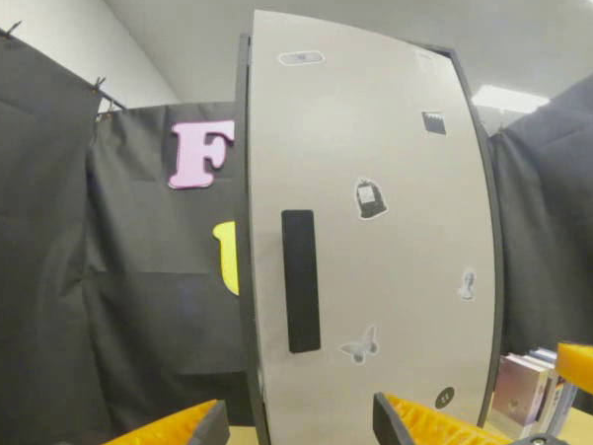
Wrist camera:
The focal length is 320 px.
From the camera's viewpoint, the closer of the point at [519, 314] and the point at [84, 231] is the point at [519, 314].
Comparing the point at [58, 387] with the point at [118, 103], the nearer to the camera is the point at [58, 387].
In terms of distance to the camera, between the point at [67, 383] and the point at [120, 329] the larger belongs to the point at [120, 329].
